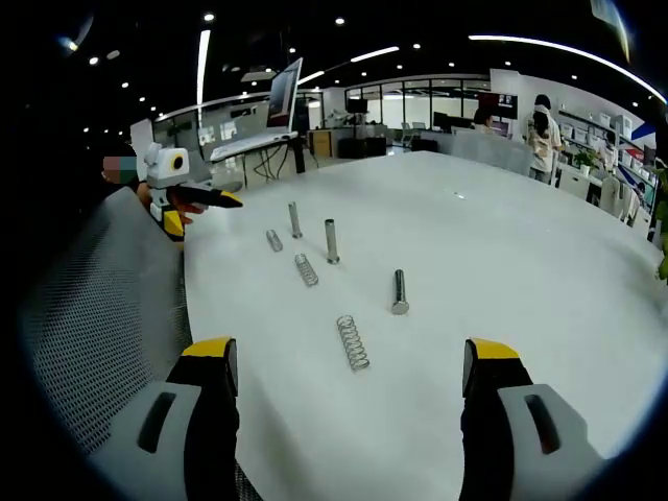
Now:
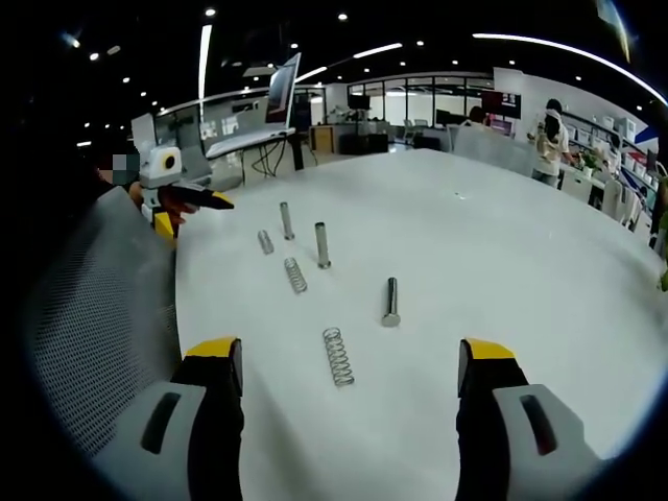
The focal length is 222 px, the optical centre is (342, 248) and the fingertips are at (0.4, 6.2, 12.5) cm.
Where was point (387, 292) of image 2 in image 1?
[395, 283]
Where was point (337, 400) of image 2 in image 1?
[342, 394]
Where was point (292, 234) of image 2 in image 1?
[300, 233]
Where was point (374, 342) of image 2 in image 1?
[385, 328]
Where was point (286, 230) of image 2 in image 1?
[294, 229]
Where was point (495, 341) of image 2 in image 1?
[499, 341]
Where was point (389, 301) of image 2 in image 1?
[398, 291]
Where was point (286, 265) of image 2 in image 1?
[296, 261]
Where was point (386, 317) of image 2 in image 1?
[396, 305]
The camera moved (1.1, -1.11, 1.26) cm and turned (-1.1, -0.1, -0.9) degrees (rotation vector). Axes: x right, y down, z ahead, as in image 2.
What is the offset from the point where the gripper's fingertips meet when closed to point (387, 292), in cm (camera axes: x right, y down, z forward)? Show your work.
In image 1: (395, 283)
Lens distortion: small
With the camera's turn undone = (395, 283) rotated by (1.1, 0.1, 0.9) degrees = (395, 279)
Parallax in y = 279 - 292 = -13 px
Pixels from centre = 279 - 248 = 31 px
Depth = (focal length * move down - pixels from centre * move ahead) / parallax = (222 * (-1.11) - 31 * 1.26) / (-13) = (-246.42 - 39.06) / (-13) = -285.48 / (-13) = 22.0 cm
Right of the camera: about 4.6 cm
Down from the camera: about 4.5 cm
From the fingertips = (right, down, depth) - fingertips = (4.6, 4.5, 22.0) - (0.4, 6.2, 12.5) = (4.2, -1.7, 9.5) cm
If I closed now, would that point be between the fingertips? no
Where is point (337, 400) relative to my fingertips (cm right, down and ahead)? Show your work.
In image 1: (342, 394)
Lens distortion: too large to triangulate
Estimated depth: about 13.8 cm
Right of the camera: about -0.4 cm
Down from the camera: about 11.4 cm
From the fingertips = (right, down, depth) - fingertips = (-0.4, 11.4, 13.8) - (0.4, 6.2, 12.5) = (-0.8, 5.2, 1.3) cm
If I closed now, would that point be between the fingertips? no
